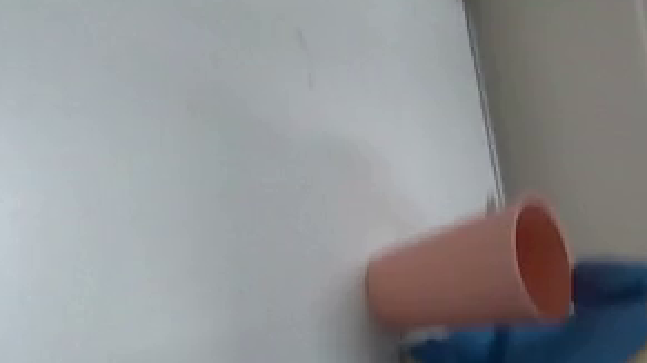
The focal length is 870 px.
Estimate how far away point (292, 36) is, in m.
0.620
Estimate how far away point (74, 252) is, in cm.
44.9
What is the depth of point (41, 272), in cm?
43.2
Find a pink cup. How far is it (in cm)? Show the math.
Location: (472, 270)
Edges: (365, 275), (569, 256)
Apparent size = sqrt((569 - 365)^2 + (275 - 256)^2) = 205 px
Actual size: about 14.3 cm
Depth = focal length * actual size / apparent size = 870 * 14.3 / 205 = 60.7 cm
